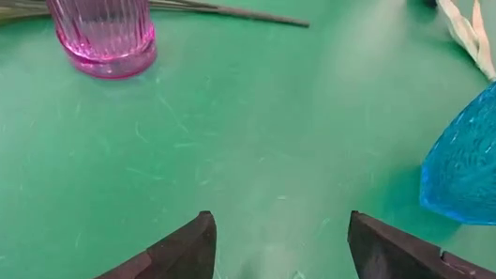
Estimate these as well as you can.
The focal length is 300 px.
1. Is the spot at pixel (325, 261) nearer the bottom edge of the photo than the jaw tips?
yes
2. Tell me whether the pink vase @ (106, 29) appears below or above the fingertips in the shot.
above
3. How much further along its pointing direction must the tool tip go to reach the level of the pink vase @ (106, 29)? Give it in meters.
0.126 meters
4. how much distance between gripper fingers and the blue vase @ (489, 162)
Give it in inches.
5.2 inches
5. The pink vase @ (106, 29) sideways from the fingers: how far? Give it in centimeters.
left by 11.2 centimeters
